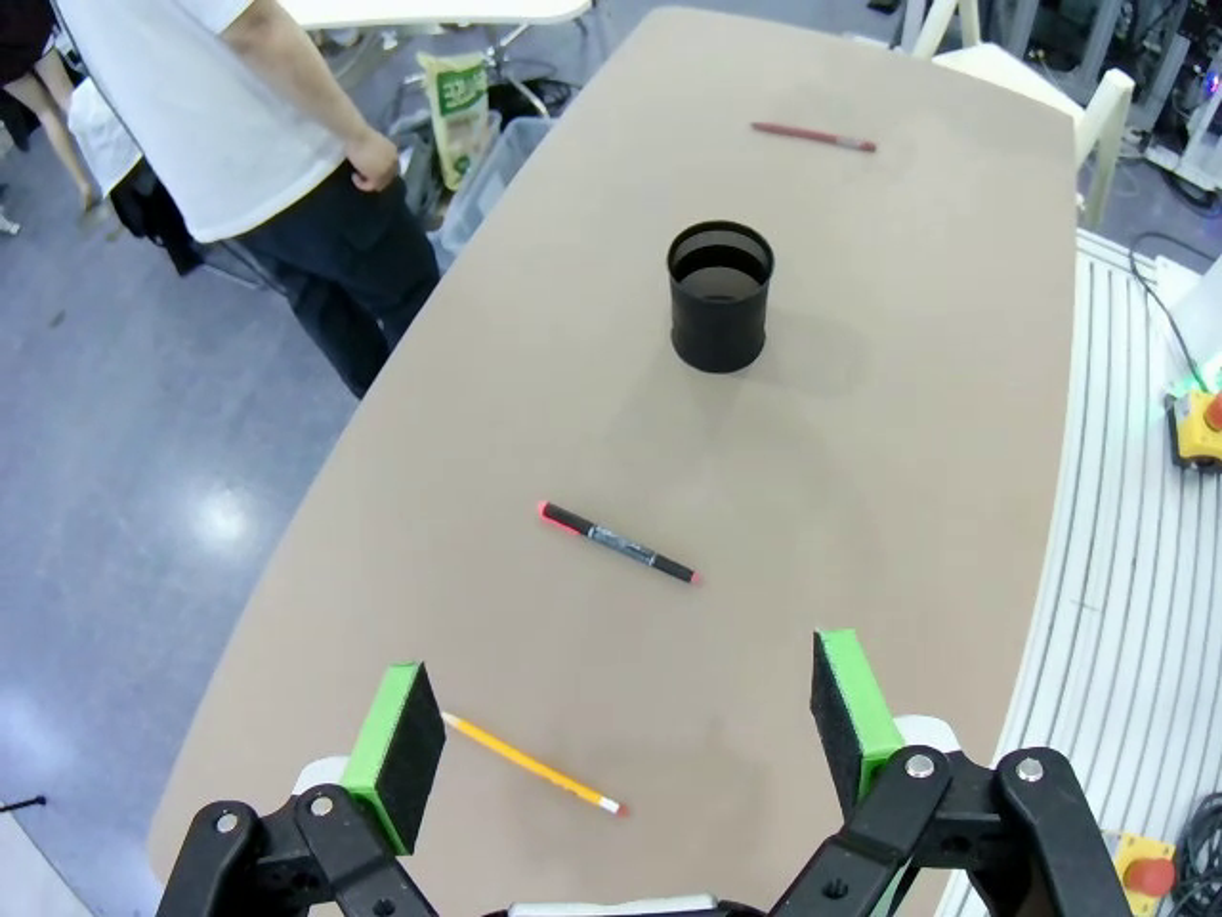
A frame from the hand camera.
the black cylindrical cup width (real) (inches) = 2.8
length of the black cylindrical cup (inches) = 4.9
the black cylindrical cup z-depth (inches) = 21.9
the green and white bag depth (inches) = 67.4
